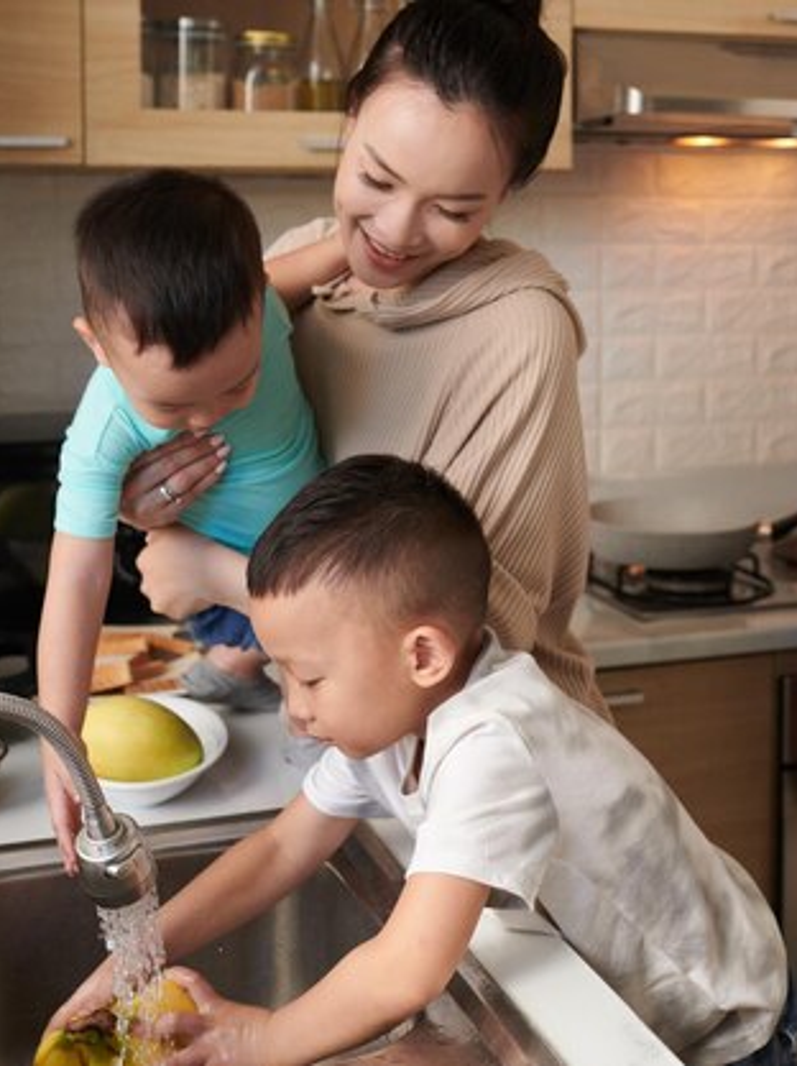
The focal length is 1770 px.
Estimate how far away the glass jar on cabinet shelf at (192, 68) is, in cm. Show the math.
Edge pixels: (186, 15), (186, 110)
Physical size: about 13.7 cm
Apparent size = 110 - 15 = 95 px
Distance from the camera = focal length * physical size / apparent size = 1770 * 13.7 / 95 = 255.3 cm
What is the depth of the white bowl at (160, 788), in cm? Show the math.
Edge pixels: (194, 700), (132, 814)
Physical size: about 12.7 cm
Apparent size = sqrt((194 - 132)^2 + (814 - 700)^2) = 130 px
Distance from the camera = focal length * physical size / apparent size = 1770 * 12.7 / 130 = 172.9 cm
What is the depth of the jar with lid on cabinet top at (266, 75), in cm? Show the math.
Edge pixels: (265, 30), (265, 111)
Physical size: about 11.9 cm
Apparent size = 111 - 30 = 81 px
Distance from the camera = focal length * physical size / apparent size = 1770 * 11.9 / 81 = 260.0 cm
